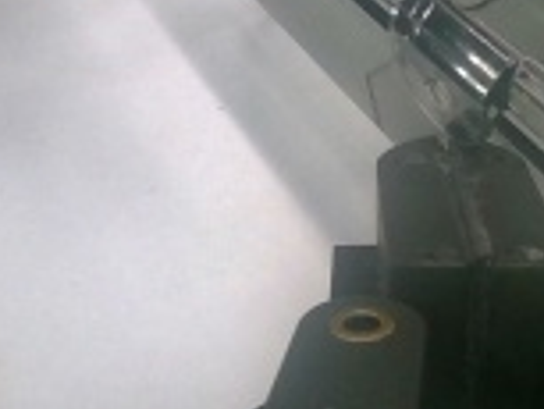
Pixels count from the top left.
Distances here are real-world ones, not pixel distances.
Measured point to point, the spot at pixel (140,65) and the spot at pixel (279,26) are 0.03 m apart.
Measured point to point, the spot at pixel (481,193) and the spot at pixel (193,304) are 0.07 m apart.
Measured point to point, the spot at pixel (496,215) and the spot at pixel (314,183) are 0.07 m apart.
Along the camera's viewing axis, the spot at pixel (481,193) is 0.09 m out.
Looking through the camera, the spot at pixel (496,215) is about 0.08 m away.
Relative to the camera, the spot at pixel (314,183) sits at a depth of 0.15 m.
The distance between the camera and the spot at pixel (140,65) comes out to 0.18 m.
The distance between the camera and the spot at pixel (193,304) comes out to 0.14 m.
